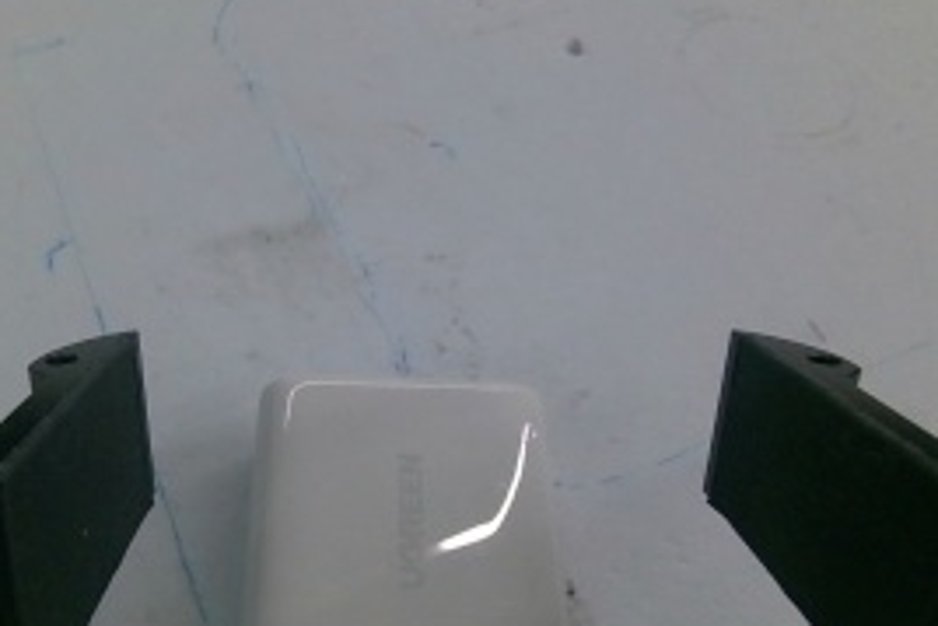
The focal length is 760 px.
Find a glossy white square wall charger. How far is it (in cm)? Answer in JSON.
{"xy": [404, 575], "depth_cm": 10.6}
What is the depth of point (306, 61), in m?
0.201
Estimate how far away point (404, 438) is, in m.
0.116
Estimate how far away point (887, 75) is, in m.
0.217
